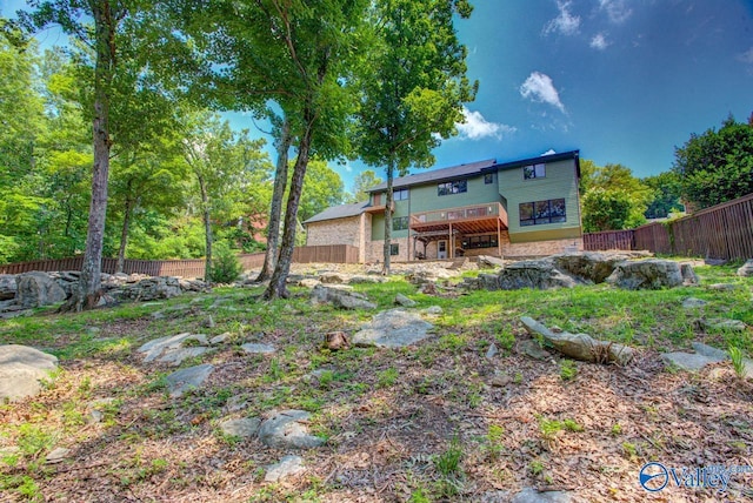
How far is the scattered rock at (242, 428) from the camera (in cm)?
230.5
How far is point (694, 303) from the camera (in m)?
3.807
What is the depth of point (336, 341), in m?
3.694
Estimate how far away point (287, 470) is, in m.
1.843
